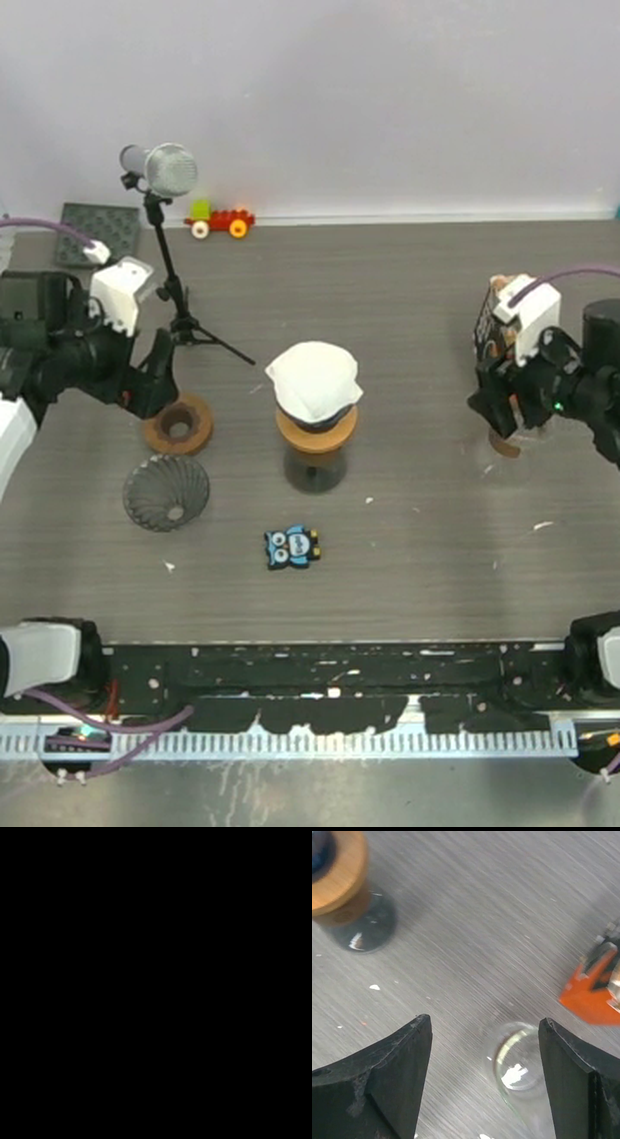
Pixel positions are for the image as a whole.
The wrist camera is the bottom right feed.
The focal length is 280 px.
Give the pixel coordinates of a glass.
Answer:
(516, 1070)

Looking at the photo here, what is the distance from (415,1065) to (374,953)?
0.27 meters

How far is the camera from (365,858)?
0.23 m

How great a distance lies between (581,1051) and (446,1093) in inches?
10.91

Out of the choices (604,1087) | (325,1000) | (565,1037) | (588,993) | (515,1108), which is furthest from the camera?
(325,1000)

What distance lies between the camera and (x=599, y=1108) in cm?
6.5

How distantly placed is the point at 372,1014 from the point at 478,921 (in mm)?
179

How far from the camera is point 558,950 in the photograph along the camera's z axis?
1.172 ft

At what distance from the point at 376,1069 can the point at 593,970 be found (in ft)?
0.85

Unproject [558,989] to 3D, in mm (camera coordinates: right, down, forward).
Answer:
(119, 6, 350)

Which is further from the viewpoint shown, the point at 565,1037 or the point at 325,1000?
the point at 325,1000

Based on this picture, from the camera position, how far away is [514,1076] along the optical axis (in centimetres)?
33.6

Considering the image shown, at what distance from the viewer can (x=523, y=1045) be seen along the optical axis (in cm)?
34.1

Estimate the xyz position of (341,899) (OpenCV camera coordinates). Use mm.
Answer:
(-98, -68, 228)

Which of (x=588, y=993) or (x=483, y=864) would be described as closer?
(x=588, y=993)

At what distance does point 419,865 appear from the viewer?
38.1 cm

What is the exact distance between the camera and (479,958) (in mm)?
359

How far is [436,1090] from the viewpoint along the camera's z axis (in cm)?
33.8
